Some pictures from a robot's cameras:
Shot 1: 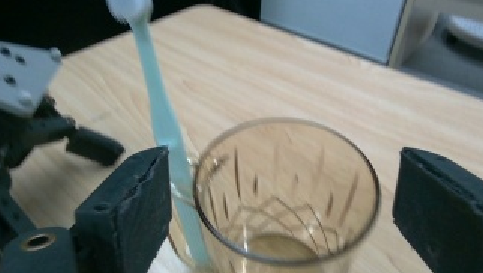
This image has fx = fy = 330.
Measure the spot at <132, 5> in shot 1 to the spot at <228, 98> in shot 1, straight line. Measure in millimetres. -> 234mm
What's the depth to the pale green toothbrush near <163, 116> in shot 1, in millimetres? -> 145mm
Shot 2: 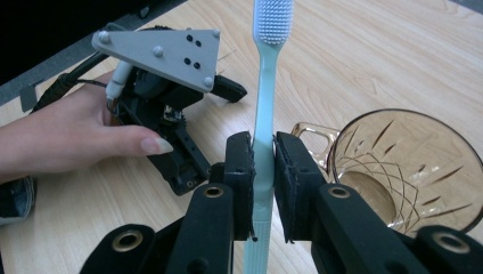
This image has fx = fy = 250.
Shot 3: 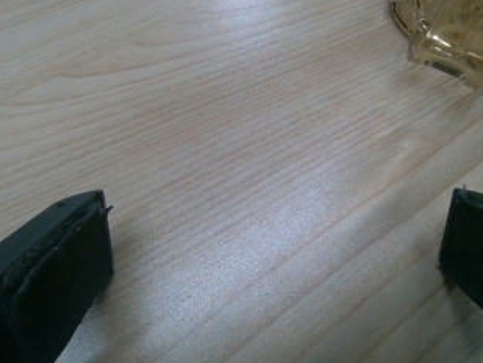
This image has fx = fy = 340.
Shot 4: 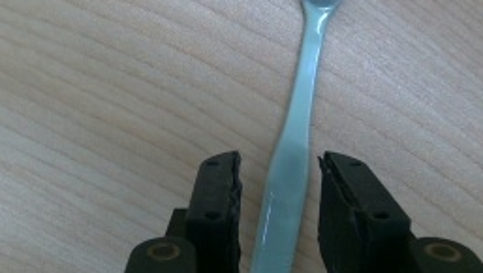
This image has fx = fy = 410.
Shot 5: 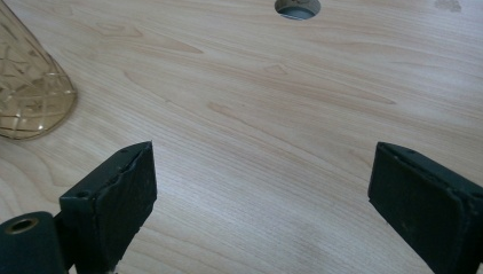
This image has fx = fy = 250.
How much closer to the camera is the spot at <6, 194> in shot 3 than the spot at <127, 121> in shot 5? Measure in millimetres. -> 95mm
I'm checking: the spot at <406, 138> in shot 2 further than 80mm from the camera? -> yes
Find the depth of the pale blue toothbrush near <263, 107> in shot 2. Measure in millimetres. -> 104mm
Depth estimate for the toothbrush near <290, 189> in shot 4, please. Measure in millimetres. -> 128mm
